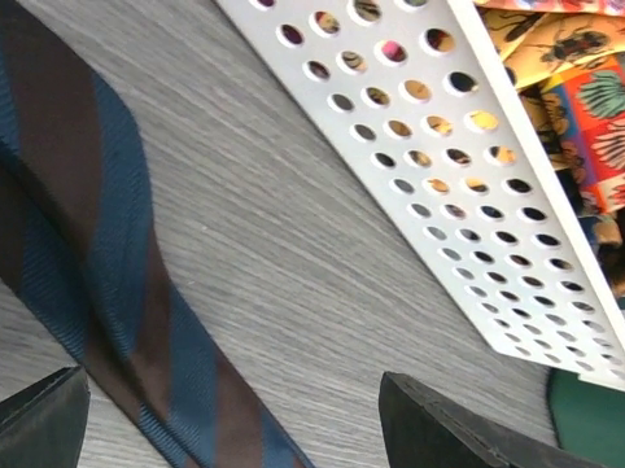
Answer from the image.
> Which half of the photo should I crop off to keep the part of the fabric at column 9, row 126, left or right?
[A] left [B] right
B
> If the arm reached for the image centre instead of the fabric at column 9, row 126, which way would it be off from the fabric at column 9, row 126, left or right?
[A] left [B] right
B
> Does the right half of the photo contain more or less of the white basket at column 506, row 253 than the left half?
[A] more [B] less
A
